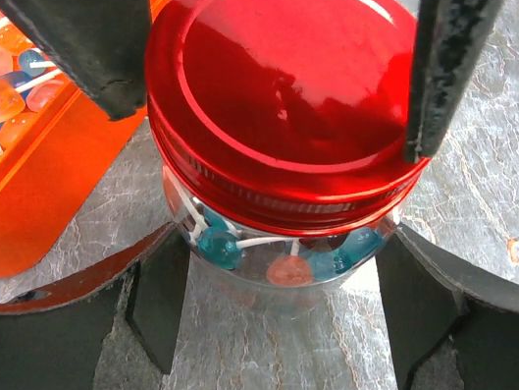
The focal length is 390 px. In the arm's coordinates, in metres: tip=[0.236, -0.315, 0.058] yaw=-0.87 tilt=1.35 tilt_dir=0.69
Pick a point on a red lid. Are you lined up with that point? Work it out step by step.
Red lid: pixel (278, 60)
Where the gripper would land if it went straight down: (285, 223)
Error right in the image ≈ -0.002 m
Error up in the image ≈ 0.003 m
Image right, in the arm's axes = (cos(yaw), sin(yaw)) = (cos(-0.87), sin(-0.87)) = (0.645, -0.764)
Image up, in the arm's axes = (-sin(yaw), cos(yaw)) = (0.764, 0.645)
Move = error right · image right + error up · image up = -0.002 · (0.645, -0.764) + 0.003 · (0.764, 0.645) = (0.001, 0.003) m
New position = tip + move = (0.236, -0.315) + (0.001, 0.003) = (0.237, -0.312) m
Length of the move = √(0.001² + 0.003²) = 0.003 m
Lined up (within 0.02 m)? 0.003 < 0.02, so yes
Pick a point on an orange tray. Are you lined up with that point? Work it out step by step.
Orange tray: pixel (42, 179)
Where the gripper would land if it went straight down: (285, 223)
Error right in the image ≈ -0.103 m
Error up in the image ≈ 0.022 m
Image right, in the arm's axes = (cos(yaw), sin(yaw)) = (cos(-0.87), sin(-0.87)) = (0.645, -0.764)
Image up, in the arm's axes = (-sin(yaw), cos(yaw)) = (0.764, 0.645)
Move = error right · image right + error up · image up = -0.103 · (0.645, -0.764) + 0.022 · (0.764, 0.645) = (-0.050, 0.093) m
New position = tip + move = (0.236, -0.315) + (-0.050, 0.093) = (0.186, -0.222) m
Length of the move = √((-0.050)² + 0.093²) = 0.106 m
Lined up (within 0.02 m)? 0.106 ≥ 0.02, so no
